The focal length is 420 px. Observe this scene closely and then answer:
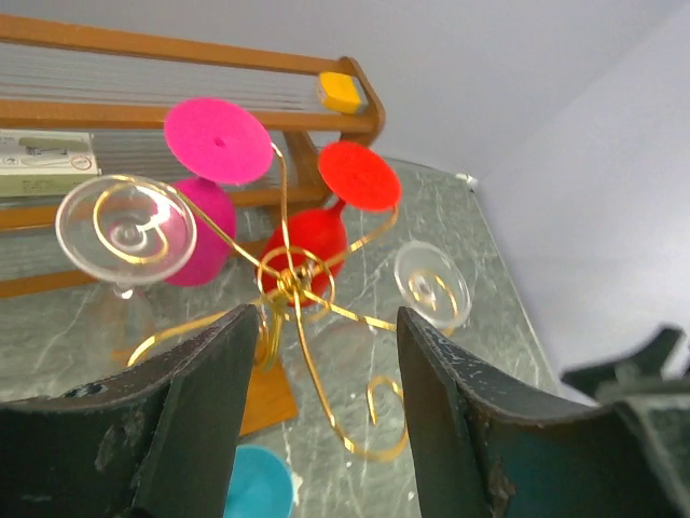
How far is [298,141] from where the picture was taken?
605 mm

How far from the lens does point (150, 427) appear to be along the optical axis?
3.00 inches

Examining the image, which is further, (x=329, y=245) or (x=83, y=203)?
(x=329, y=245)

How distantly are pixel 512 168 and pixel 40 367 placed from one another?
100.2cm

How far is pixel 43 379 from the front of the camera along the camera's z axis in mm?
460

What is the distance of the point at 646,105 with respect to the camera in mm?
785

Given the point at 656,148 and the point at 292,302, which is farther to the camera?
the point at 656,148

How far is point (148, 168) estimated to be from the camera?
19.83 inches

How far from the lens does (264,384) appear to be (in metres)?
0.555

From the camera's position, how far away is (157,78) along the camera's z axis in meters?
0.376

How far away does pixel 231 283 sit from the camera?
0.626 metres

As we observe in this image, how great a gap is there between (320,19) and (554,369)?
83.7 centimetres

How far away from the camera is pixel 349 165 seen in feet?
1.130

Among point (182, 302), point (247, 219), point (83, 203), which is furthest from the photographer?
point (247, 219)

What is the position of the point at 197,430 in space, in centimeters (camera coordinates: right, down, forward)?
(-3.4, 3.9, 9.7)

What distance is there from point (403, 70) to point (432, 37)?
75 millimetres

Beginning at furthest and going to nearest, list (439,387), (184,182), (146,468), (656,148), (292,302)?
(656,148) > (184,182) > (292,302) > (439,387) > (146,468)

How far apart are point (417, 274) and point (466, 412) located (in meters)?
0.239

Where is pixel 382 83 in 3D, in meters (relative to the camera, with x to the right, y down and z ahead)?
(0.070, -0.326, 0.771)

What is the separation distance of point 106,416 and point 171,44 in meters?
0.416

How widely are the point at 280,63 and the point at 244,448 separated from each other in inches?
15.38

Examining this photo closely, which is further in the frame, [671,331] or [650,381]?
[671,331]

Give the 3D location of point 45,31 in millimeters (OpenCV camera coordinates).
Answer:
(-235, -181, 329)
